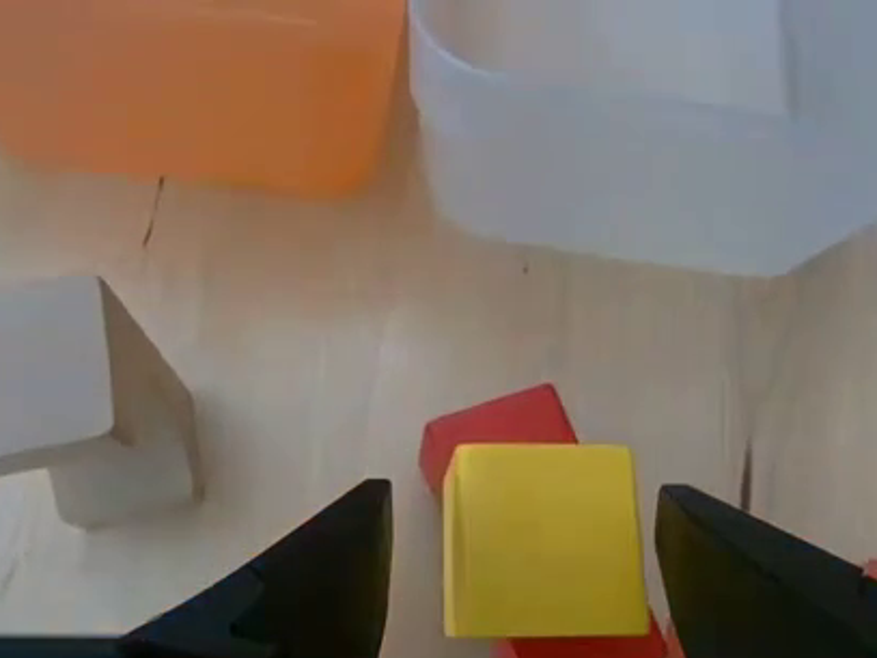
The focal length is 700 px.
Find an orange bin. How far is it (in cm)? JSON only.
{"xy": [201, 89], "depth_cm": 15.1}
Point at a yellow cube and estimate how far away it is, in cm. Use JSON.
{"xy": [539, 508], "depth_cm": 10.7}
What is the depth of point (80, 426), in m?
0.107
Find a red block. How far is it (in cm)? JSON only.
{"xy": [520, 417], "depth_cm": 14.7}
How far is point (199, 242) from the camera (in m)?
0.186
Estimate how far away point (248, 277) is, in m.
0.184
